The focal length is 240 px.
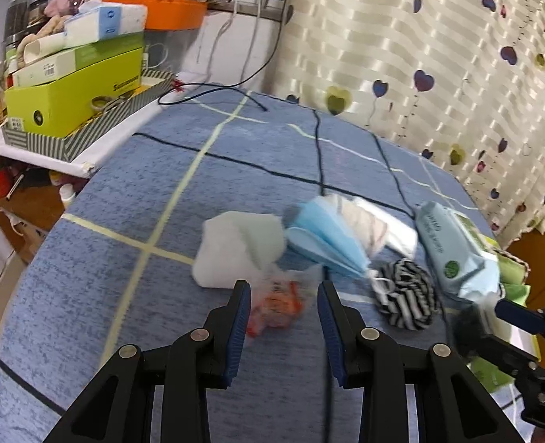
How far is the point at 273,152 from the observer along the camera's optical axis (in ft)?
1.149

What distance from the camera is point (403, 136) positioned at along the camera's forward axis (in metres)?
0.655

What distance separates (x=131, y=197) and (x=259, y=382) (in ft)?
0.684

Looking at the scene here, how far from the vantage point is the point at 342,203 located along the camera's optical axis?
0.239 meters

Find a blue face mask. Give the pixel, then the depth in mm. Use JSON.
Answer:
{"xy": [331, 241], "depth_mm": 211}

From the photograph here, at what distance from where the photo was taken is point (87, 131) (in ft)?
0.810

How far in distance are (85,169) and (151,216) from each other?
0.456 feet

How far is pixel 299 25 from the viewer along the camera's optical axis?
39.9 cm

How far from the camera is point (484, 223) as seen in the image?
0.445 metres

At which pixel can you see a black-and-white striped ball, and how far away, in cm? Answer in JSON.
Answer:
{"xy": [407, 297], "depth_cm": 19.1}

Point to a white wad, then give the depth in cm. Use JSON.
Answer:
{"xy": [240, 249], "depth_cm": 17.6}

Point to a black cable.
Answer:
[212, 91]

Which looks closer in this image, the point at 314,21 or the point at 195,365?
the point at 195,365

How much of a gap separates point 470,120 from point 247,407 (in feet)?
2.937

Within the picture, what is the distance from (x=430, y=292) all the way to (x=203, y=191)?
259mm

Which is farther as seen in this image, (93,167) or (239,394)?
(93,167)

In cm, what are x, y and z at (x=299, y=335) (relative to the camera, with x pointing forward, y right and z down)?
(17.8, 2.1, 9.0)

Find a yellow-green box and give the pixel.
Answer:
(73, 95)

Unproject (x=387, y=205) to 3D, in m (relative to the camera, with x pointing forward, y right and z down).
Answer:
(0.340, 0.174, -0.026)

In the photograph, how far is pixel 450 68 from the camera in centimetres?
43.6

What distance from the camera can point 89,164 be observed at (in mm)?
244

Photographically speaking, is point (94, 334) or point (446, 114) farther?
point (446, 114)
